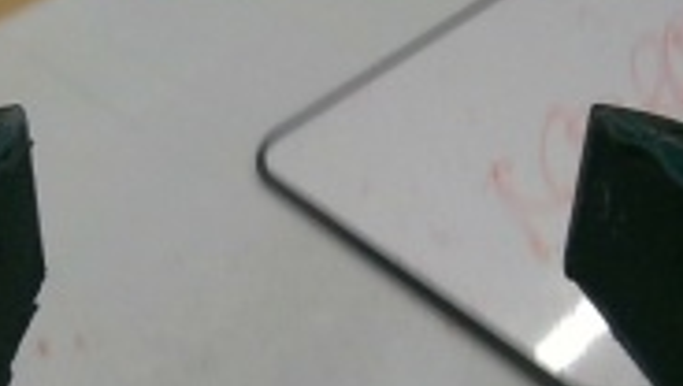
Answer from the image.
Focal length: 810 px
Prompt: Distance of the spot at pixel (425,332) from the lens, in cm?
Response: 21.2 cm

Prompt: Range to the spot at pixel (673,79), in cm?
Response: 26.2 cm

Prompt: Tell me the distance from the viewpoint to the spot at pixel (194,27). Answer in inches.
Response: 14.2 in

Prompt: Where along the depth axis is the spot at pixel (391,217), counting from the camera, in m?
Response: 0.241 m

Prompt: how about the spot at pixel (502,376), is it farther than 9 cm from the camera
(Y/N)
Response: Y

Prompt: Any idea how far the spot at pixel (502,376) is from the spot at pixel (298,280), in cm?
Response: 6.5 cm

